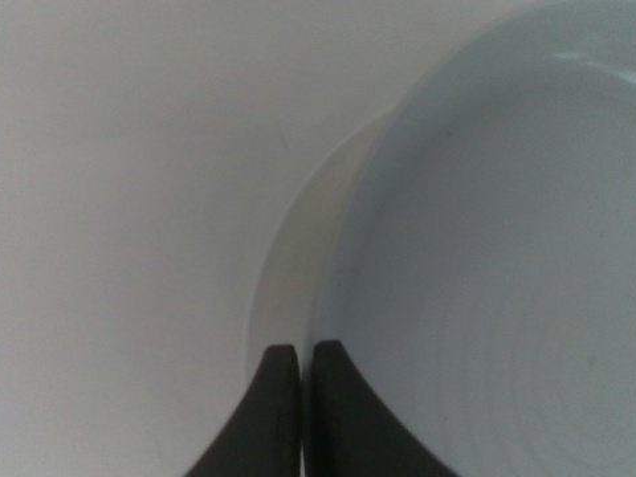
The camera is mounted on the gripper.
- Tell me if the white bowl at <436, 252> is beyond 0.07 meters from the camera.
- Yes
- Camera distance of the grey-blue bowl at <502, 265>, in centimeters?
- Roughly 15.6 centimeters.
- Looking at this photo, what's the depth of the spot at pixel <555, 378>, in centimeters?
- Approximately 15.9 centimeters.
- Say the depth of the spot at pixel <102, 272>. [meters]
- Around 0.186 meters.
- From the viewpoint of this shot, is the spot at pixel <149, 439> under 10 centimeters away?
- No
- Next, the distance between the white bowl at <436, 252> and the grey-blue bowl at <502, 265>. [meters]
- Estimated: 0.018 meters.
